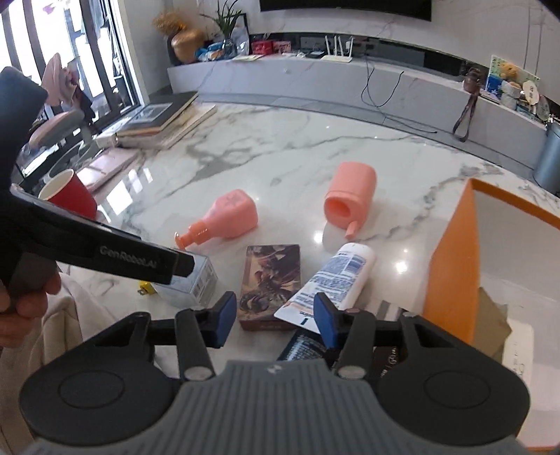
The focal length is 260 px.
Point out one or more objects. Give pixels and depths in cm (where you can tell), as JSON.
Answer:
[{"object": "red cup", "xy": [70, 194], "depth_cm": 31.6}, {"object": "orange box", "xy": [452, 266], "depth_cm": 18.1}, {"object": "white tube", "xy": [331, 280], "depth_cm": 22.6}, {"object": "brown carton", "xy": [490, 326], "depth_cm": 16.1}, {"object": "pink pump bottle", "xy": [226, 215], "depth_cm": 29.4}, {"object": "clear box", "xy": [191, 280]}]

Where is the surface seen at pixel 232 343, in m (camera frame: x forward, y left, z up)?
(0.232, 0.041, -0.101)

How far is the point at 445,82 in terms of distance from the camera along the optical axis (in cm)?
115.9

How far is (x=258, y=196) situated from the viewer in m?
0.369

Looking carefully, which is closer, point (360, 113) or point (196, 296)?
point (196, 296)

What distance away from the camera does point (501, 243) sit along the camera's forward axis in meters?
0.205

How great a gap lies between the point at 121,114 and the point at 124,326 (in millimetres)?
2862

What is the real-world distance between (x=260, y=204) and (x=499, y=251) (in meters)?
0.312

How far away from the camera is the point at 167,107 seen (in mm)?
557

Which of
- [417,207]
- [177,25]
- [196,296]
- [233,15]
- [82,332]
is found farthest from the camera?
[177,25]

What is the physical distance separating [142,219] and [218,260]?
0.517 feet

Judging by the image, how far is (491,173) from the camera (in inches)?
14.76

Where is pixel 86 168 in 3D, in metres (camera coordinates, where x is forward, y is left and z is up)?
(0.466, 0.430, 0.152)

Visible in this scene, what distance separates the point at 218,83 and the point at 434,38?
1.711 m

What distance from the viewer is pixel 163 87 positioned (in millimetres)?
2264

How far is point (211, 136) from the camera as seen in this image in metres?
0.520

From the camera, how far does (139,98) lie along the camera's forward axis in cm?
216.1

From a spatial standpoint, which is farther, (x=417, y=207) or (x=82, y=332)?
(x=417, y=207)
